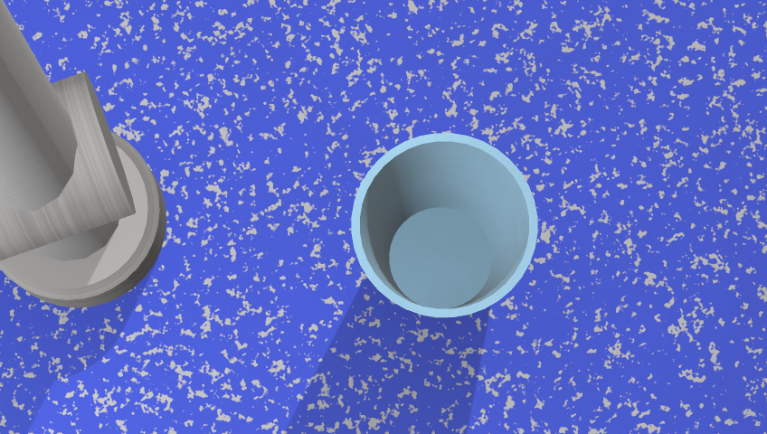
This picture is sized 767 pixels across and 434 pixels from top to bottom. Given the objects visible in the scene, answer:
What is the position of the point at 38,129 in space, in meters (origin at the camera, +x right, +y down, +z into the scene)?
(-0.107, -0.027, 0.738)

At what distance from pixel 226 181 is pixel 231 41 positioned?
2.23 inches

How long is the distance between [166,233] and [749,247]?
229 mm

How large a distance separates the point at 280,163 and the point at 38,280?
10.9cm

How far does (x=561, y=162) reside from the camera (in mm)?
937

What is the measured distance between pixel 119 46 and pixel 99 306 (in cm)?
10.4

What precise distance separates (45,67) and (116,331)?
0.110 meters

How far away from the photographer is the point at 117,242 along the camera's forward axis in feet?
2.947

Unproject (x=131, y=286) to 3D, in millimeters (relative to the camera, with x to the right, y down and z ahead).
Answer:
(-98, 27, 921)

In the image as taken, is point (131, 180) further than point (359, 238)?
Yes

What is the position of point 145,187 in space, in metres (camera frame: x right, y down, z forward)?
(-0.090, -0.011, 0.901)

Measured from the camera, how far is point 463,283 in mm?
926

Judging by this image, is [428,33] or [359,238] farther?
[428,33]

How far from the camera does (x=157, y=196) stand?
90.4 cm

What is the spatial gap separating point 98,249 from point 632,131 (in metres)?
0.216

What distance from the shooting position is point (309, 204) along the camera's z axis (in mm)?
935

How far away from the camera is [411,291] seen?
3.037 ft

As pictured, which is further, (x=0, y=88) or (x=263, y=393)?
(x=263, y=393)

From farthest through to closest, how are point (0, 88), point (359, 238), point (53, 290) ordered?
point (53, 290), point (359, 238), point (0, 88)

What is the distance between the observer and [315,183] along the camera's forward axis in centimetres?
93.6

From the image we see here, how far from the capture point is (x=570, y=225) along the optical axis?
933 mm

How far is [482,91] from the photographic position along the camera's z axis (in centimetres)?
94.1

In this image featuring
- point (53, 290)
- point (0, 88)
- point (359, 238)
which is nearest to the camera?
point (0, 88)
